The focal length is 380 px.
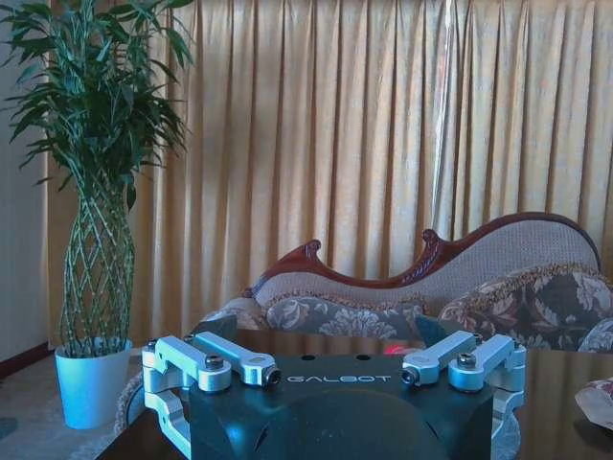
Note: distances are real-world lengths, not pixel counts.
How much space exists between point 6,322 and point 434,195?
8.785 ft

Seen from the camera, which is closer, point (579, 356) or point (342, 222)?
point (579, 356)

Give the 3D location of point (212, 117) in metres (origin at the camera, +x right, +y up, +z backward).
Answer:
(-0.610, 0.749, -2.396)

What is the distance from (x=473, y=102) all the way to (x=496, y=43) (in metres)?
0.379

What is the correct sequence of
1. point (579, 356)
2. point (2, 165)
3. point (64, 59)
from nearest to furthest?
1. point (579, 356)
2. point (64, 59)
3. point (2, 165)

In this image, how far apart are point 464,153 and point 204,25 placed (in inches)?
71.58

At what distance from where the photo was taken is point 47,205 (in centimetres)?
245.4

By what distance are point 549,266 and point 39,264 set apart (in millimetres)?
2894

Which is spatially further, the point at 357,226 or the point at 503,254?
the point at 357,226

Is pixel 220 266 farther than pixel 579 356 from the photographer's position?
Yes

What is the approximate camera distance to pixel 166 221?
244.1cm

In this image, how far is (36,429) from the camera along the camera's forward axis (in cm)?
170.8

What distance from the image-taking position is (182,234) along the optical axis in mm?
2442

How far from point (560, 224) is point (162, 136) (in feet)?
6.681

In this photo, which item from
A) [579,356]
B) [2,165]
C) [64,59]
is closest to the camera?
[579,356]

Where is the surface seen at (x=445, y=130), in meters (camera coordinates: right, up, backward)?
(0.844, 0.638, -2.302)

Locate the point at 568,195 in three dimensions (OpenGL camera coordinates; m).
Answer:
(1.600, 0.246, -2.299)

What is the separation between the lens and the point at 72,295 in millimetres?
1748

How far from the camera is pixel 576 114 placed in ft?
7.468

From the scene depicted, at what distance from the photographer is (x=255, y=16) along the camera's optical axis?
2346 mm

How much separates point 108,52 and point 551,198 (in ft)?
8.303

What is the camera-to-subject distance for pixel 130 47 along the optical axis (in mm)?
1769

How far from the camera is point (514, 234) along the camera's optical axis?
1770mm
